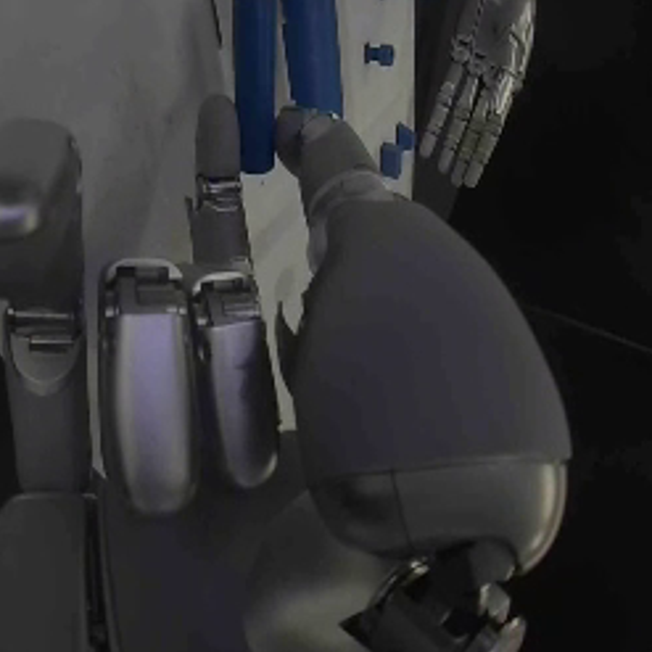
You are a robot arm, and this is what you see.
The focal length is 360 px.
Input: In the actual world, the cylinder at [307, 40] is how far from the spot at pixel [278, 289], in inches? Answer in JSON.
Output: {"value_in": 4.5}
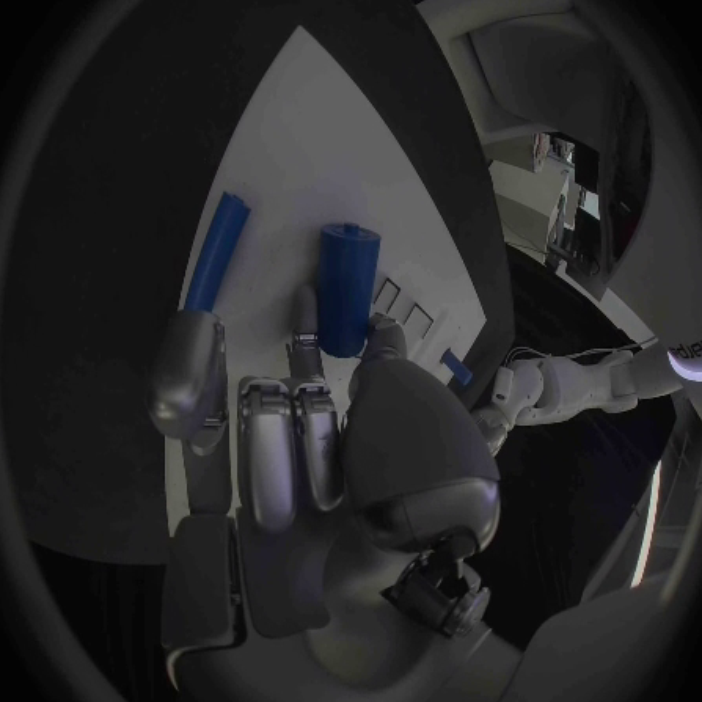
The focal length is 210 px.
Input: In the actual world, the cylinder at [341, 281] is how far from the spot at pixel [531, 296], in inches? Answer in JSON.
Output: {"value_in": 55.1}
